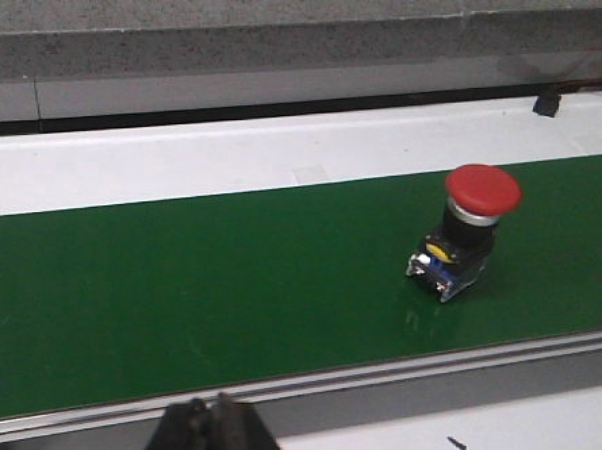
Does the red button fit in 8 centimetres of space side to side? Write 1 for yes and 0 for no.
1

